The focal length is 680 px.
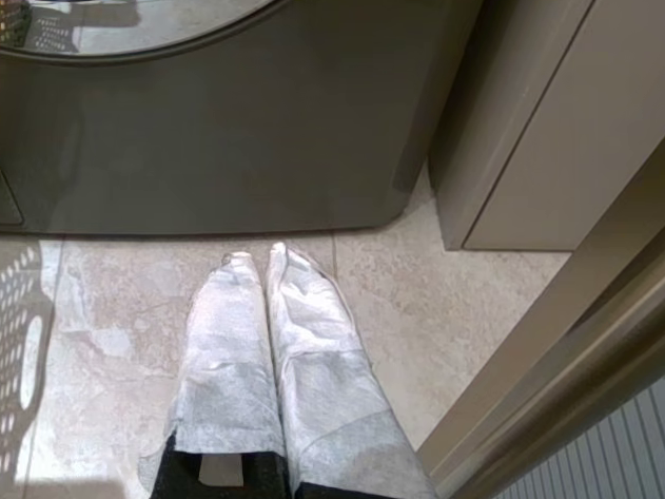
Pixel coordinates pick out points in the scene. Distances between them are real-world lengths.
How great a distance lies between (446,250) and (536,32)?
0.306 meters

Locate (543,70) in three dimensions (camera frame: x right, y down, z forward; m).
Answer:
(0.177, -0.153, 0.641)

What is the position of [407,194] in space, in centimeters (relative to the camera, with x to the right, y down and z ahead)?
(8.3, -6.4, 84.0)

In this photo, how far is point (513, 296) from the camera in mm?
851

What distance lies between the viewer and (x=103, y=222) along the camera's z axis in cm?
77.5

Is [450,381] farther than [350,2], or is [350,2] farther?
[450,381]

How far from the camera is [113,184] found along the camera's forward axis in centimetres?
72.3

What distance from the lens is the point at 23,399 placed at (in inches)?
27.31

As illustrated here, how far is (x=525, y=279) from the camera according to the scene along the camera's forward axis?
34.13 inches

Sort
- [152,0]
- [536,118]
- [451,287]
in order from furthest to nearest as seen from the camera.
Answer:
[451,287]
[536,118]
[152,0]

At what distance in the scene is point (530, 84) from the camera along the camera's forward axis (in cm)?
65.4

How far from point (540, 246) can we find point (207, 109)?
444 mm

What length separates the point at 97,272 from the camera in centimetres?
78.9

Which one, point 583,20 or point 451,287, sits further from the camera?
point 451,287

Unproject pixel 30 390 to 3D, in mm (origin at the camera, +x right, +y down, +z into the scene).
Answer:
(-333, 155, 699)

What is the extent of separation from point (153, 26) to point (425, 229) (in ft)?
1.473

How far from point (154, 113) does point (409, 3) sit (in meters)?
0.247

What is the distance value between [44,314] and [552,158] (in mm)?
573

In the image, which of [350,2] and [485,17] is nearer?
[350,2]

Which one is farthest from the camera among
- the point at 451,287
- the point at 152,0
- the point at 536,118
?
the point at 451,287

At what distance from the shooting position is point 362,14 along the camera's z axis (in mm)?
585

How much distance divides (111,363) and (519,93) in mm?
495

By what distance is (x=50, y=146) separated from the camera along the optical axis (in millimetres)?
665
